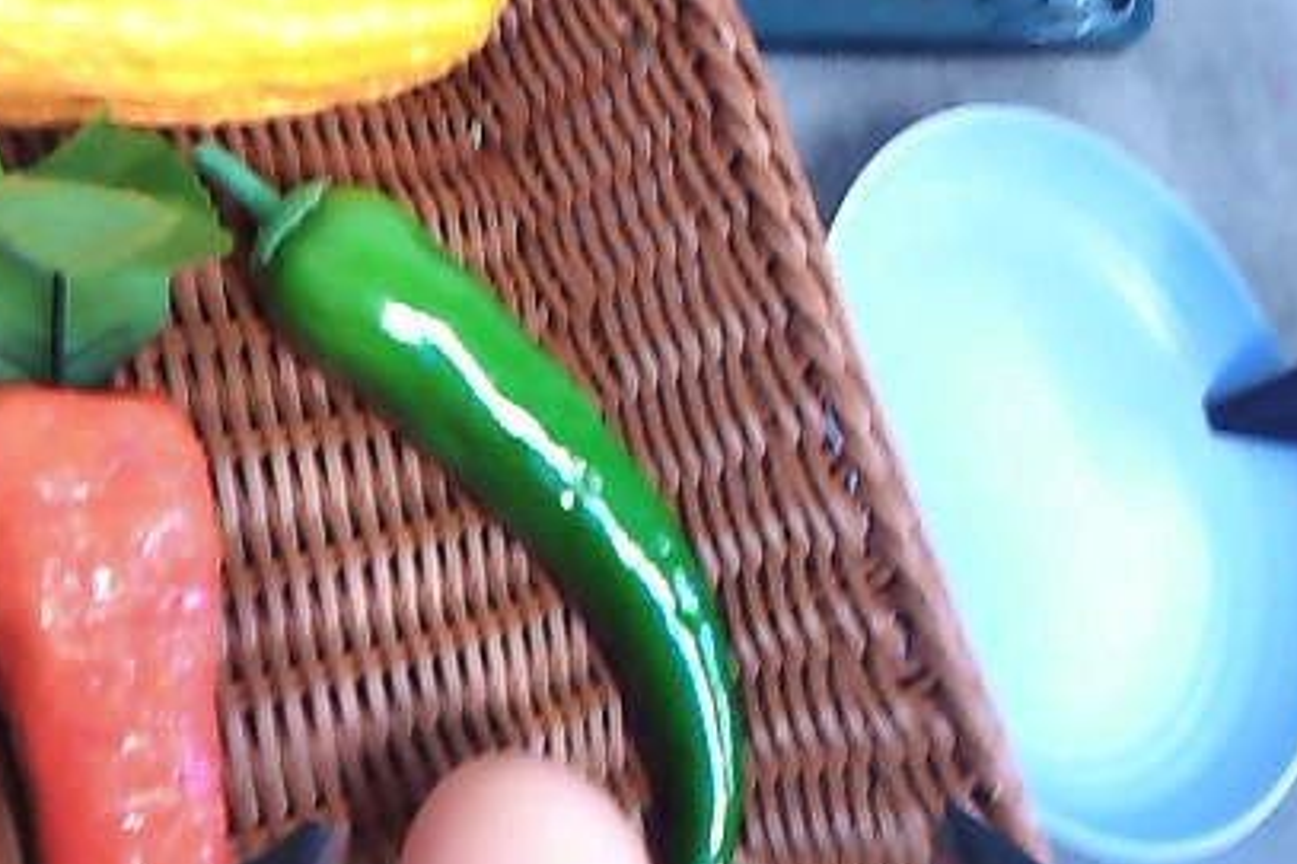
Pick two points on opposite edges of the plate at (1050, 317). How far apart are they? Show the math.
Actual size ≈ 20.7 cm
Edge pixels: (979, 105), (1246, 829)
Size in pixels = √((1246 − 979)² + (829 − 105)²) = 772 px
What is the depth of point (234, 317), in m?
0.271
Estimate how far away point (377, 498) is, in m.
0.278
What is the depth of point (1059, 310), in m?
0.433
